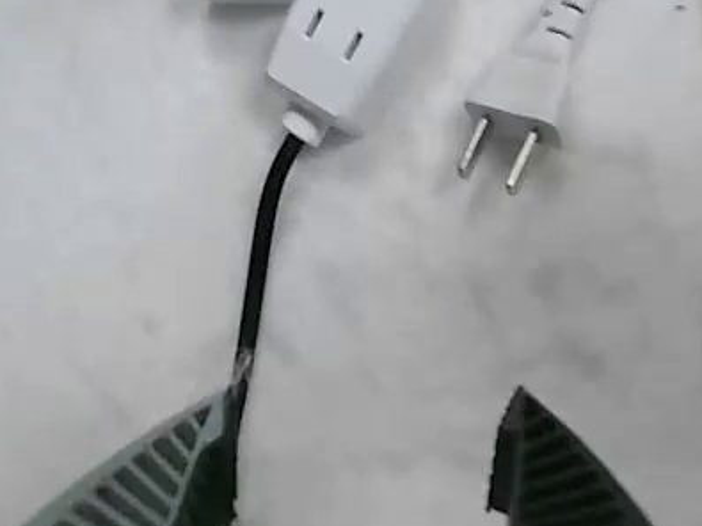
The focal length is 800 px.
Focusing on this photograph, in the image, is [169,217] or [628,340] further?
[169,217]

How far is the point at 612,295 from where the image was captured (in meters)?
0.194

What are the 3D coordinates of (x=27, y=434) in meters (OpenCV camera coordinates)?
(-0.100, 0.053, 0.241)

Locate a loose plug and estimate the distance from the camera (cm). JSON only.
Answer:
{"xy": [518, 91], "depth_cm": 19.0}

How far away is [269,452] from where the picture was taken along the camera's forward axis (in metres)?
0.217

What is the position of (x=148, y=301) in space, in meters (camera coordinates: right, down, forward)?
(-0.059, 0.011, 0.230)

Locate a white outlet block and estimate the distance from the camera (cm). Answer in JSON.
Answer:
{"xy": [363, 11], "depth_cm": 19.2}

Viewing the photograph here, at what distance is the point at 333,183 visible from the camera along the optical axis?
0.214m

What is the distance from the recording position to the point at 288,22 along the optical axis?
0.198 m

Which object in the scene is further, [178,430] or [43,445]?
[43,445]

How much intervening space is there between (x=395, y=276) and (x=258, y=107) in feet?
0.200

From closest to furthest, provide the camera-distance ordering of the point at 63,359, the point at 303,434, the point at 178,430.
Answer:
the point at 178,430, the point at 303,434, the point at 63,359

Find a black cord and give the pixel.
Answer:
(262, 251)

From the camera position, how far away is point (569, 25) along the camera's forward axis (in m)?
0.195

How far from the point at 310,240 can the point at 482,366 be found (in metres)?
0.056

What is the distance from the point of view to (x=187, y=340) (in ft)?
0.741

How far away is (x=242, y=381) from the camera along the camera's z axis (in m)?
0.219

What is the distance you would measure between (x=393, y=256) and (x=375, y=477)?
0.188 ft

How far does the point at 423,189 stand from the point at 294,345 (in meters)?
0.054

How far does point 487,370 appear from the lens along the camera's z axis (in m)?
0.201
